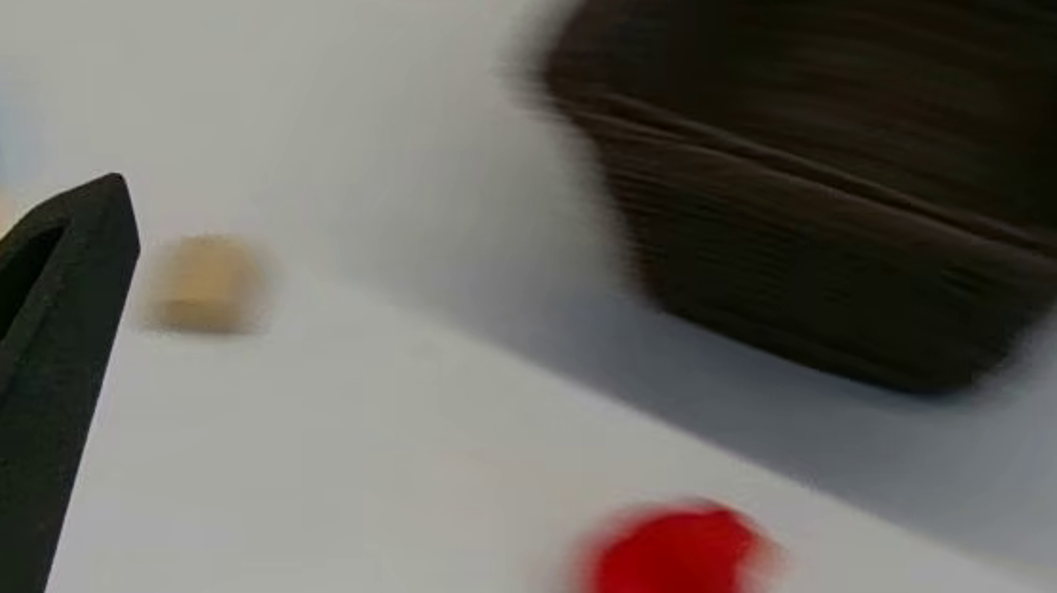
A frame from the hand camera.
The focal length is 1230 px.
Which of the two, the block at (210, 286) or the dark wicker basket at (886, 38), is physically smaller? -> block
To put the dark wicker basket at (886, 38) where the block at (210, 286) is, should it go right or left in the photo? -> left
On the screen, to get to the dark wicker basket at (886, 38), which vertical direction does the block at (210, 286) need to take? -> up
